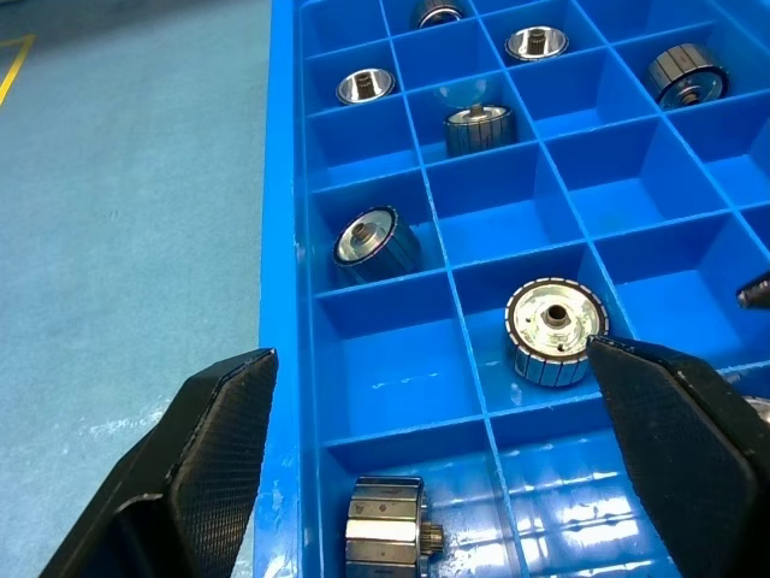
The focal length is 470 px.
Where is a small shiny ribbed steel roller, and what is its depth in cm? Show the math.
Location: (555, 313)
Opposite edges: (557, 278), (557, 385)
Size in the image = 385 - 278 = 107 px
Real size ≈ 3.9 cm
Depth = focal length × real size / size in the image = 470 × 3.9 / 107 = 17.1 cm
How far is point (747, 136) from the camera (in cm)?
20.8
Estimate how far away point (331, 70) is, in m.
0.275
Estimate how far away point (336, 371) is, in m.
0.182
